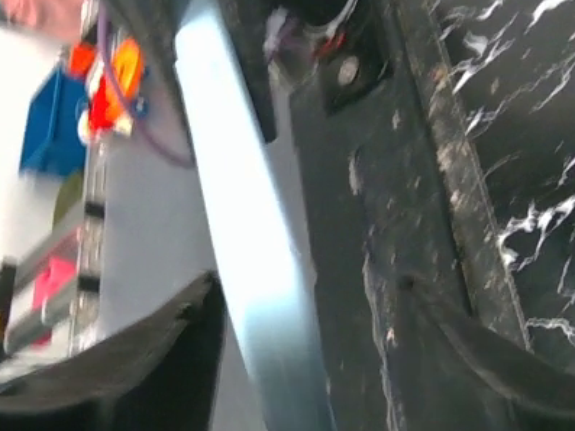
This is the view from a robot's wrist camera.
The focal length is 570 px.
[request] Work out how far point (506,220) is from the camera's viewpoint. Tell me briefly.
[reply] About 321 mm.
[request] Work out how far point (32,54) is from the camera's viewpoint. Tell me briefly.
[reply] About 2603 mm.
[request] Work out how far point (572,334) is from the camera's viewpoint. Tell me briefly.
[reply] About 278 mm.
